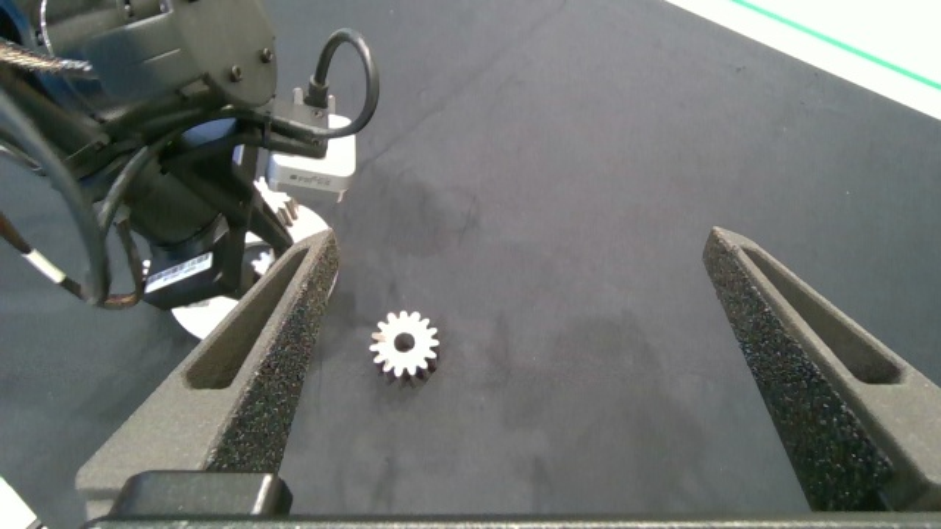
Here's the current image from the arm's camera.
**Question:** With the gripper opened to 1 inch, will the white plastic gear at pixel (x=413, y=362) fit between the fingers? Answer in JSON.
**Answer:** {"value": false}

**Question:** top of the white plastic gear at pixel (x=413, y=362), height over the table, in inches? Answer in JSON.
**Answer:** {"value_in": 1.2}

